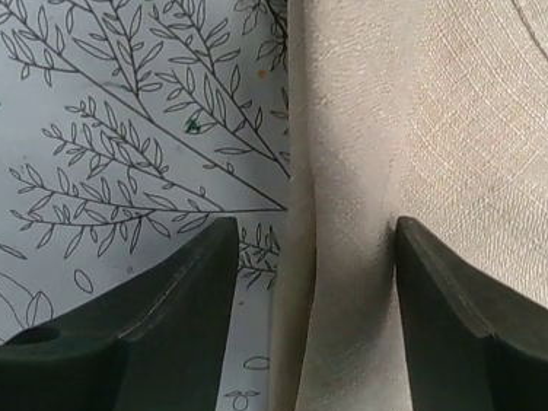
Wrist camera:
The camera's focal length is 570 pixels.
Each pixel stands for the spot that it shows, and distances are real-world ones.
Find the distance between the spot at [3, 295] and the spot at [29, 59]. Approximately 2.4 inches.
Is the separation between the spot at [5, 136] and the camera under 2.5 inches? no
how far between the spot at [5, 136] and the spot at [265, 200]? That's roughly 2.6 inches.
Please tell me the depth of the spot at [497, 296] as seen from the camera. Maybe 3.6 inches.
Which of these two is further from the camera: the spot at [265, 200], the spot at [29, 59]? The spot at [265, 200] is the more distant one.
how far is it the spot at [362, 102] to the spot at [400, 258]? Straight line: 1.5 inches.
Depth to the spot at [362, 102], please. About 5.4 inches from the camera.
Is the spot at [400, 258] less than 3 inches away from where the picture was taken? no
